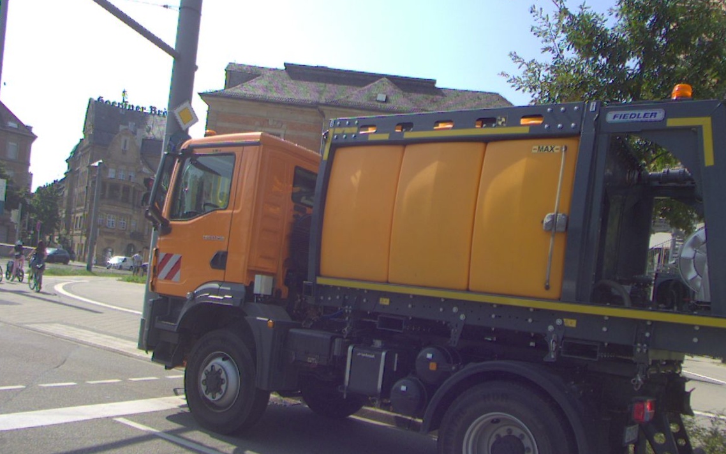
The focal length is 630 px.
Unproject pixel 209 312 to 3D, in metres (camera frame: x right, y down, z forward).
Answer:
(-1.68, 0.90, 6.85)

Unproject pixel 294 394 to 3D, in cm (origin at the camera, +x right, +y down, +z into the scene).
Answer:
(-76, 177, 678)

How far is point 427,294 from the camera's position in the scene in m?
5.07

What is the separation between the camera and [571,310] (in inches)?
174

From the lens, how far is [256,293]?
6.19 metres

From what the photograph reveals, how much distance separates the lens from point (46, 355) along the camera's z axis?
9.83m

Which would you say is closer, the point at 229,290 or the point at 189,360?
the point at 229,290

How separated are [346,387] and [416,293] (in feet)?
10.7

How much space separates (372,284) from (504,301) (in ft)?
3.92

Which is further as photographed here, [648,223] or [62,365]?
[62,365]

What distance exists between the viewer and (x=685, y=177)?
5.77 meters

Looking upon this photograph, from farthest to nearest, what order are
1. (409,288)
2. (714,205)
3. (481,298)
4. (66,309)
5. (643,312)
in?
(66,309)
(714,205)
(409,288)
(481,298)
(643,312)

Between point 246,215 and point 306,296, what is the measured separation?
120 cm

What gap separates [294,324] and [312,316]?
97cm

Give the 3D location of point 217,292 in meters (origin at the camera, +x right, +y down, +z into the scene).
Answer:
(-1.48, 0.64, 6.35)

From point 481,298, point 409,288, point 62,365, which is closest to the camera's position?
point 481,298

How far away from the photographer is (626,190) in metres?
5.90

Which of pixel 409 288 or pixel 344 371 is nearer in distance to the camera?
pixel 409 288

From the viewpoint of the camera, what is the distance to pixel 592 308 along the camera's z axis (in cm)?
435

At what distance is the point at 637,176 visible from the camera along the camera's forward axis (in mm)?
5966

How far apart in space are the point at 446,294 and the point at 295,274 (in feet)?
9.27

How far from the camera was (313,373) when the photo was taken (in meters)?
6.29

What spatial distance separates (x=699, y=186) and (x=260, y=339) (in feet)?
14.0
